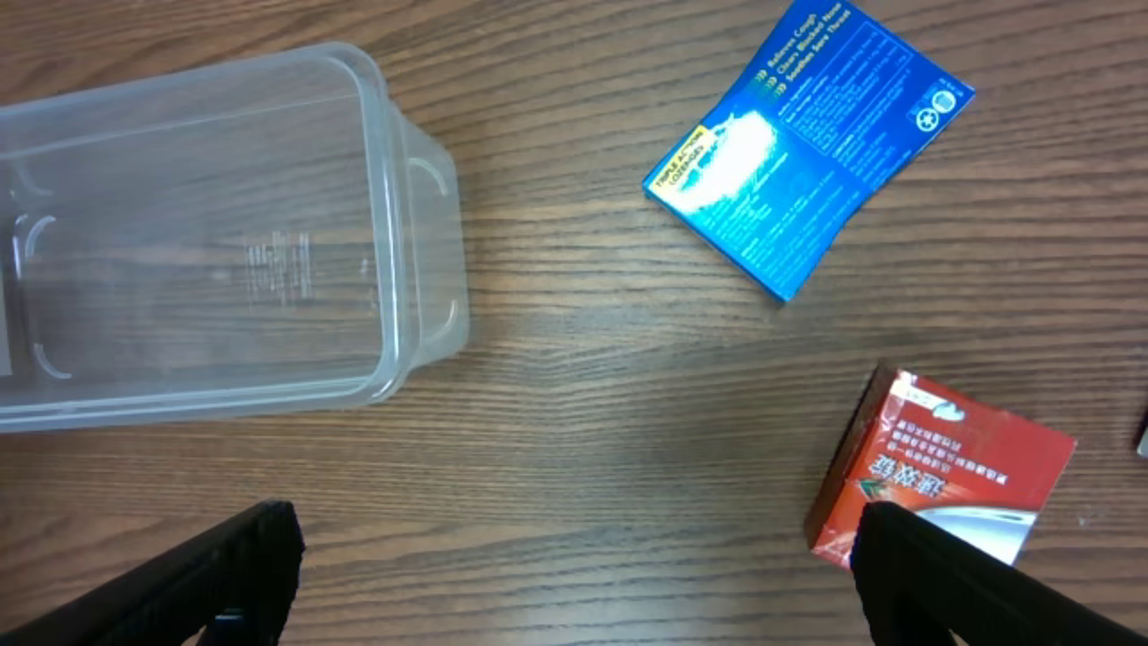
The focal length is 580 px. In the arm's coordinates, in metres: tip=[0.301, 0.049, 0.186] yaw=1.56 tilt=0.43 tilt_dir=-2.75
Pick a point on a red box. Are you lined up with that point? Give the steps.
Red box: at (939, 454)
Going straight down, the gripper lands at: (641, 379)
Error right in the picture ≈ 0.120 m
Error up in the picture ≈ -0.022 m
Picture right, in the arm's axes = (cos(yaw), sin(yaw)) = (cos(1.56), sin(1.56)) = (0.011, 1.000)
Picture up, in the arm's axes = (-sin(yaw), cos(yaw)) = (-1.000, 0.011)
Move = error right · picture right + error up · picture up = 0.120 · (0.011, 1.000) + (-0.022) · (-1.000, 0.011) = (0.023, 0.120) m
Goal = tip + move = (0.301, 0.049) + (0.023, 0.120) = (0.324, 0.169) m
Length of the move = √(0.023² + 0.120²) = 0.122 m
Lined up (within 0.02 m)? 0.122 ≥ 0.02, so no
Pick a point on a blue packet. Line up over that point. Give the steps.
Blue packet: at (838, 104)
Going straight down, the gripper lands at: (641, 379)
Error right in the picture ≈ 0.081 m
Error up in the picture ≈ 0.120 m
Picture right, in the arm's axes = (cos(yaw), sin(yaw)) = (cos(1.56), sin(1.56)) = (0.011, 1.000)
Picture up, in the arm's axes = (-sin(yaw), cos(yaw)) = (-1.000, 0.011)
Move = error right · picture right + error up · picture up = 0.081 · (0.011, 1.000) + 0.120 · (-1.000, 0.011) = (-0.119, 0.082) m
Goal = tip + move = (0.301, 0.049) + (-0.119, 0.082) = (0.182, 0.131) m
Length of the move = √((-0.119)² + 0.082²) = 0.145 m
Lined up before moving (within 0.02 m)? 0.145 ≥ 0.02, so no
